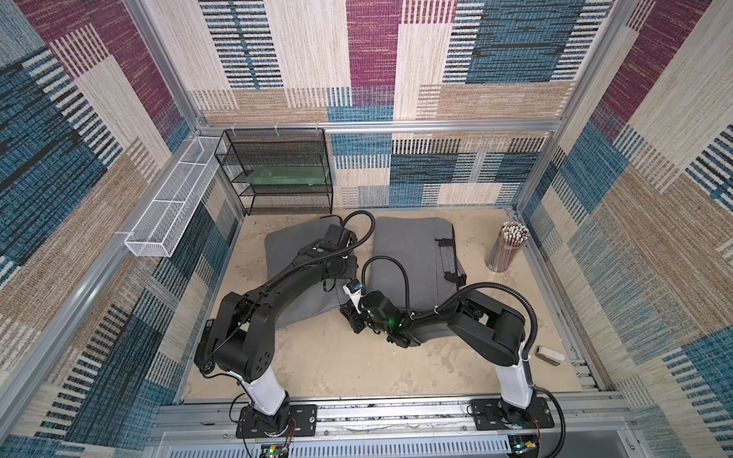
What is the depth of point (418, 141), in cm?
103.4
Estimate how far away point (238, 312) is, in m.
0.510
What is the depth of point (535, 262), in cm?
108.5
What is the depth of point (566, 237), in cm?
98.7
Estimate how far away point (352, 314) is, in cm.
81.9
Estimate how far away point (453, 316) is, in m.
0.543
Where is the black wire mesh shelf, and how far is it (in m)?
(274, 171), 0.996 m
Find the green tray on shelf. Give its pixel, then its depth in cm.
(288, 176), 95.1 cm
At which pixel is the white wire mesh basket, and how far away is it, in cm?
(155, 232), 71.3 cm
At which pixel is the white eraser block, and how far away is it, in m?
(552, 357), 0.815 m
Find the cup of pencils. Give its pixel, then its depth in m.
(512, 235), 0.900 m
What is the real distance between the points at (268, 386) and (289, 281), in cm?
22.3
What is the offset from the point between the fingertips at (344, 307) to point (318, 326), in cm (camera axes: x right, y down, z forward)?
-8.2, 5.6, -0.8
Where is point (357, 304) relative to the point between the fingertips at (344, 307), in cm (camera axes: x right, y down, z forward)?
4.5, -3.6, -10.8
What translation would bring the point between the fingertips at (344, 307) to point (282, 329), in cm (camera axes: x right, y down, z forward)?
-19.2, 6.6, -1.3
